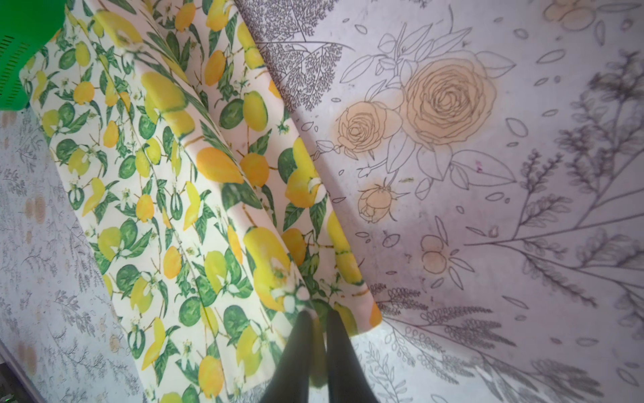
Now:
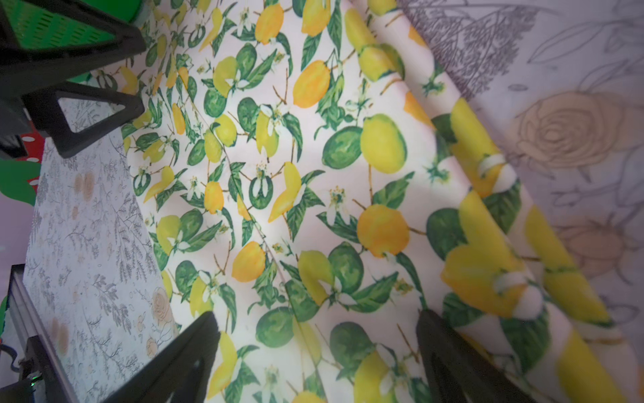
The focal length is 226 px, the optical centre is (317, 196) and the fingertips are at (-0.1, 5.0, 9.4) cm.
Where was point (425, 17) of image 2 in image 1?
[282, 50]
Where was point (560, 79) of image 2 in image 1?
[356, 93]
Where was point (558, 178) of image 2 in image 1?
[359, 159]
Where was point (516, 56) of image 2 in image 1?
[333, 78]
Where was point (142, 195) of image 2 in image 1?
[80, 209]
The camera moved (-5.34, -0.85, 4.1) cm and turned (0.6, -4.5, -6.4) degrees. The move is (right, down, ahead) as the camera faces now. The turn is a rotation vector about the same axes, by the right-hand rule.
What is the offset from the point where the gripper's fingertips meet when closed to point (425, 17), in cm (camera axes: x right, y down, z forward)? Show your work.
In image 1: (282, 50)
Lens distortion: small
With the camera's turn undone = (282, 50) rotated by (-0.6, 4.5, 6.4) degrees = (316, 52)
Parallax in x = 316 − 425 = -109 px
Pixels from centre = 316 − 317 = -1 px
Depth = (focal length × move right − pixels from centre × move ahead) / parallax = (226 × (-5.34) − (-1) × 4.1) / (-109) = (-1206.84 − (-4.1)) / (-109) = -1202.74 / (-109) = 11.0 cm
Right of the camera ≈ 5.3 cm
Down from the camera ≈ -8.1 cm
Offset = (right, down, depth) − fingertips = (5.3, -8.1, 11.0) − (-0.1, 5.0, 9.4) = (5.4, -13.1, 1.6) cm
Between the fingers? no
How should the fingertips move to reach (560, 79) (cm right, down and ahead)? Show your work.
In image 1: (356, 93)
Lens distortion: small
With the camera's turn undone = (356, 93) rotated by (-0.6, 4.5, 6.4) degrees = (386, 100)
Parallax in x = 386 − 560 = -174 px
Pixels from centre = 386 − 317 = 69 px
Depth = (focal length × move right − pixels from centre × move ahead) / parallax = (226 × (-5.34) − 69 × 4.1) / (-174) = (-1206.84 − 282.9) / (-174) = -1489.74 / (-174) = 8.6 cm
Right of the camera ≈ 9.2 cm
Down from the camera ≈ -4.1 cm
Offset = (right, down, depth) − fingertips = (9.2, -4.1, 8.6) − (-0.1, 5.0, 9.4) = (9.3, -9.1, -0.8) cm
Between the fingers? no
